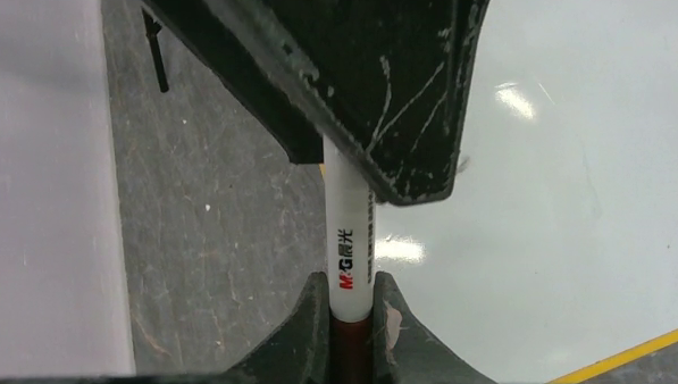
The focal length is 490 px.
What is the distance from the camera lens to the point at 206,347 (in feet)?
1.885

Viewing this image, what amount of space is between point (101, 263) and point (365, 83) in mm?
651

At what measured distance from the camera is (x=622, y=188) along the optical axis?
0.855 feet

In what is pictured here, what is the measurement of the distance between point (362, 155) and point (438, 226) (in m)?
0.174

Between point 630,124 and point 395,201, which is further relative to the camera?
point 630,124

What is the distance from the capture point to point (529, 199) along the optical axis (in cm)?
25.2

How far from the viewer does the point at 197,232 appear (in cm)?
56.3

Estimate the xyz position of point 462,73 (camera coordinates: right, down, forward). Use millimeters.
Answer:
(20, -19, 79)

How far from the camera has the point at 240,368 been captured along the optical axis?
79mm

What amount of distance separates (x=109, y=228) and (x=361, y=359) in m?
0.628

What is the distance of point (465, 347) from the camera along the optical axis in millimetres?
237

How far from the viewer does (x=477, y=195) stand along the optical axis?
9.74 inches

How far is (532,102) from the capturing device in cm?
25.7

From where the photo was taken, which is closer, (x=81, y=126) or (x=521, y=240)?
(x=521, y=240)

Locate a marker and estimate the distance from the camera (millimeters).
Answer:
[349,236], 98 millimeters

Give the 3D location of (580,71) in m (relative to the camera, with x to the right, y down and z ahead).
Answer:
(0.132, -0.066, 0.264)

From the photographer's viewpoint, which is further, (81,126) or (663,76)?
(81,126)

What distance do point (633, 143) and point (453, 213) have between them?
0.113 m
